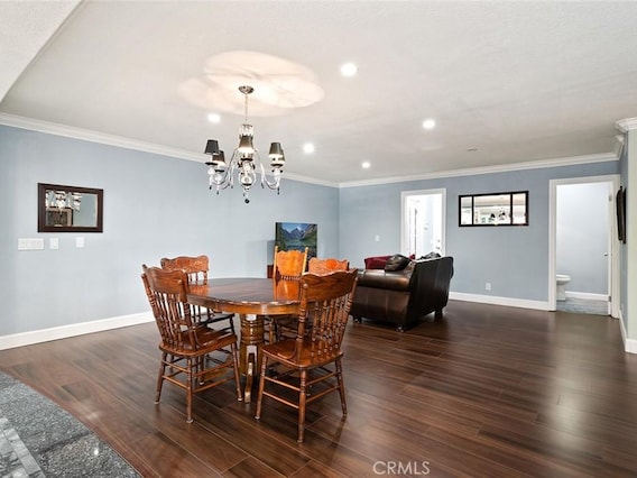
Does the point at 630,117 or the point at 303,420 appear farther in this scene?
the point at 630,117

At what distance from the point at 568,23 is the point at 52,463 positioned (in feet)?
12.5

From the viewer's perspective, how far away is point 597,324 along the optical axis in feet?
16.0

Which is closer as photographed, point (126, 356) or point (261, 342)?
point (261, 342)

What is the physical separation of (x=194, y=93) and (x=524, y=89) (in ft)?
9.35

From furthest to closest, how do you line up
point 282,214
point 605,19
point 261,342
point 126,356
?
point 282,214 > point 126,356 > point 261,342 > point 605,19

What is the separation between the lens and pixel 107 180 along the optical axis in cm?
459

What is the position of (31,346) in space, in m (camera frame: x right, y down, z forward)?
(-3.15, 1.18, 3.92)

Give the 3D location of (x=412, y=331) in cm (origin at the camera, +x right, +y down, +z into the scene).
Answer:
(120, 118, 449)

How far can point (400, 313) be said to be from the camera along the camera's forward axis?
4455 millimetres

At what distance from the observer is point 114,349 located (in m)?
3.77

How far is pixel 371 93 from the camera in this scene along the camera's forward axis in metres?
3.08

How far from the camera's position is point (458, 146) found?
16.1ft

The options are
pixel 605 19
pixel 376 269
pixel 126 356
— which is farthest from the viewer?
pixel 376 269

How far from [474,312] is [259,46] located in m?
4.98

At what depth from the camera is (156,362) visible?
3.37m

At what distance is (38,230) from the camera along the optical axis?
4.05 metres

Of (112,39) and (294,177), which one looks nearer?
(112,39)

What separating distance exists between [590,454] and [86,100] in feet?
15.3

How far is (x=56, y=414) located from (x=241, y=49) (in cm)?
276

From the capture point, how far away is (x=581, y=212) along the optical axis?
287 inches

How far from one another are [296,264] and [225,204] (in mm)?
2484

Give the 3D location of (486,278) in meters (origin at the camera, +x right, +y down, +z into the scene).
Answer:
(3.07, 0.73, 6.41)
